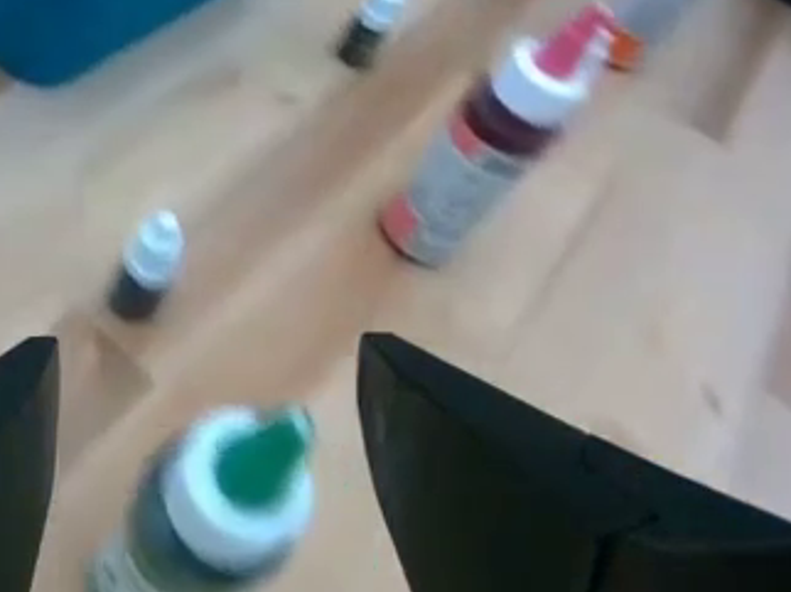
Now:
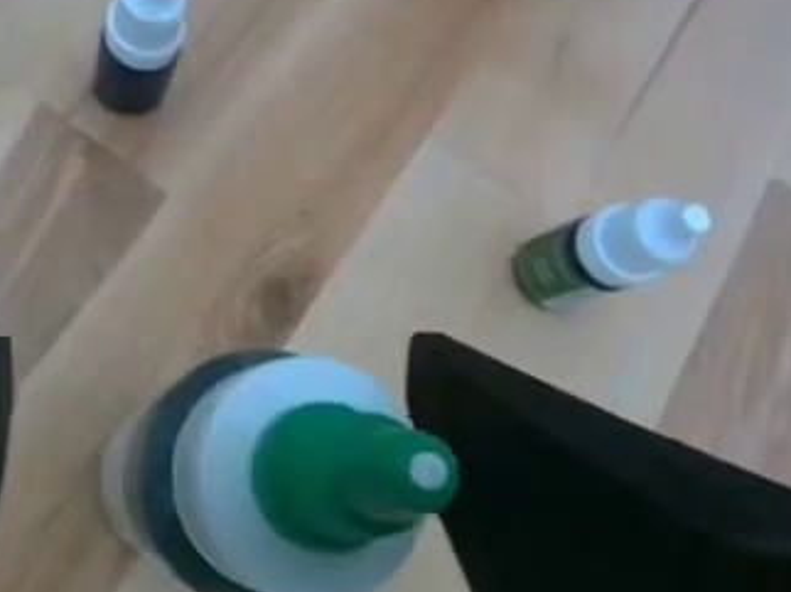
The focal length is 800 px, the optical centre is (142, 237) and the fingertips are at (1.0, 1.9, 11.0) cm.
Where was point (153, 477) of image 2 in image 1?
[149, 507]
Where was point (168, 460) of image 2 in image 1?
[158, 491]
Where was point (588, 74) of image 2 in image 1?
[463, 334]
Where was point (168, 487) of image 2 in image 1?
[161, 507]
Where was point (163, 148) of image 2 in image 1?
[156, 348]
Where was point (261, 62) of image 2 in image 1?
[231, 297]
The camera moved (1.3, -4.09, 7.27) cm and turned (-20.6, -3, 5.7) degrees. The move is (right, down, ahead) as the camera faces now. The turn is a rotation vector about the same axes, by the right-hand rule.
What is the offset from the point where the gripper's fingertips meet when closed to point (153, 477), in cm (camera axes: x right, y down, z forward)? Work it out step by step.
Match in image 1: (149, 507)
Lens distortion: small
Corrected for the turn = (149, 507) rotated by (20.6, 3, -5.7) degrees = (201, 206)
Disparity in y = 206 - 477 = -271 px
Pixels from centre = 206 - 237 = -31 px
Depth = (focal length * move down - pixels from centre * move ahead) / disparity = (800 * (-4.09) - (-31) * 7.27) / (-271) = (-3272 - (-225.37)) / (-271) = -3046.63 / (-271) = 11.2 cm
Right of the camera = (x - centre x) * depth / focal length = (153 - 142) * 11.2 / 800 = 0.2 cm
Down from the camera = (y - centre y) * depth / focal length = (477 - 237) * 11.2 / 800 = 3.4 cm
From the fingertips = (right, down, depth) - fingertips = (0.2, 3.4, 11.2) - (1.0, 1.9, 11.0) = (-0.8, 1.5, 0.2) cm
Between the fingers? maybe
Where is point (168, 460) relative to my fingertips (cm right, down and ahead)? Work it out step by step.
Match in image 1: (158, 491)
Lens distortion: small
Corrected for the turn = (158, 491) rotated by (20.6, 3, -5.7) degrees = (209, 191)
Disparity in y = 191 - 460 = -269 px
Pixels from centre = 191 - 237 = -46 px
Depth = (focal length * move down - pixels from centre * move ahead) / disparity = (800 * (-4.09) - (-46) * 7.27) / (-269) = (-3272 - (-334.42)) / (-269) = -2937.58 / (-269) = 10.9 cm
Right of the camera = (x - centre x) * depth / focal length = (168 - 142) * 10.9 / 800 = 0.4 cm
Down from the camera = (y - centre y) * depth / focal length = (460 - 237) * 10.9 / 800 = 3.0 cm
From the fingertips = (right, down, depth) - fingertips = (0.4, 3.0, 10.9) - (1.0, 1.9, 11.0) = (-0.6, 1.1, -0.1) cm
Between the fingers? maybe
